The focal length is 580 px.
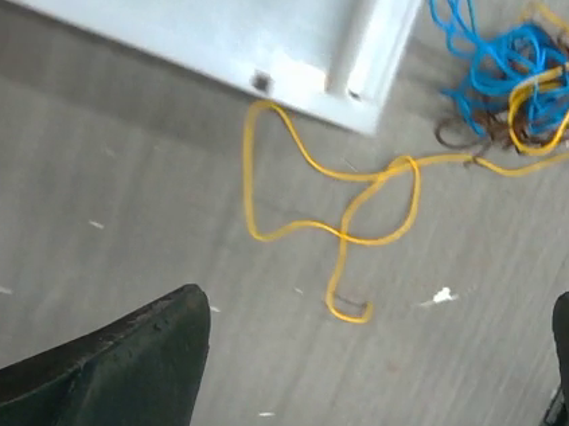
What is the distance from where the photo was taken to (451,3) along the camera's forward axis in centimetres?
29.0

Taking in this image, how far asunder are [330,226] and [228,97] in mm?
85

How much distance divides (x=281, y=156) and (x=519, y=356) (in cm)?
18.9

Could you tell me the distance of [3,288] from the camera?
316 millimetres

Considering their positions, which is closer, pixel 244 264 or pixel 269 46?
pixel 269 46

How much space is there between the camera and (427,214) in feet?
1.041

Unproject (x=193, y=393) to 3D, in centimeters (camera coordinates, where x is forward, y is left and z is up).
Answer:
(14.2, 2.1, -4.3)

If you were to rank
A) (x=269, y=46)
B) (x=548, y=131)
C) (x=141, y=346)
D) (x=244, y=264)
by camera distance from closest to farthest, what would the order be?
1. (x=141, y=346)
2. (x=548, y=131)
3. (x=269, y=46)
4. (x=244, y=264)

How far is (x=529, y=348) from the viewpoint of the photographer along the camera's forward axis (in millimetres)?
336

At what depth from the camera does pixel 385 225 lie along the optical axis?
31.8cm

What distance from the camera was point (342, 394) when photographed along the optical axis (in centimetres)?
33.6

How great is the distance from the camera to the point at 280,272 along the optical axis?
320mm

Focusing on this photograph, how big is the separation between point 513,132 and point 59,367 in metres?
0.234

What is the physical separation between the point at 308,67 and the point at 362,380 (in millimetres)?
178

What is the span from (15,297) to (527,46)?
28.0cm

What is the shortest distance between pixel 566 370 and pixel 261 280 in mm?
210

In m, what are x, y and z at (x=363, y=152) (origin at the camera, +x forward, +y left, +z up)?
(0.310, -0.043, 0.032)

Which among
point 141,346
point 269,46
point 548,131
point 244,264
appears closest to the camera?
point 141,346

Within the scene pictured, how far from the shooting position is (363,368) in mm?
333

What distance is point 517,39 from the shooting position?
260 millimetres

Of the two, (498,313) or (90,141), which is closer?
(90,141)

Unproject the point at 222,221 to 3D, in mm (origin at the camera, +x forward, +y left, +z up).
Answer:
(314, 31, -4)

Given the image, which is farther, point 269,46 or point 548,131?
point 269,46
